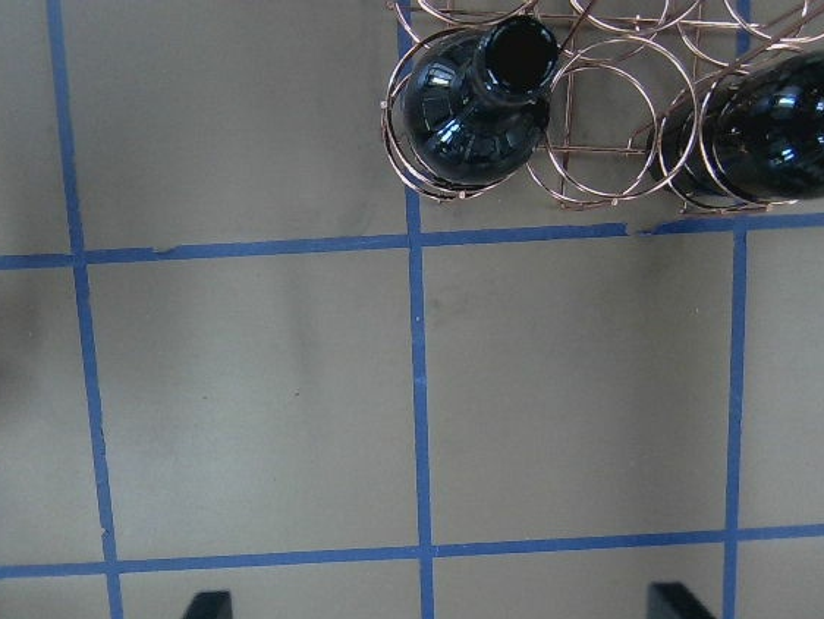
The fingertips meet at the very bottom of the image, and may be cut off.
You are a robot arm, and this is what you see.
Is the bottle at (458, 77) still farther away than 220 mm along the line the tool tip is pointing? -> No.
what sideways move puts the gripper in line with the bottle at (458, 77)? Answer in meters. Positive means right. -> +0.020
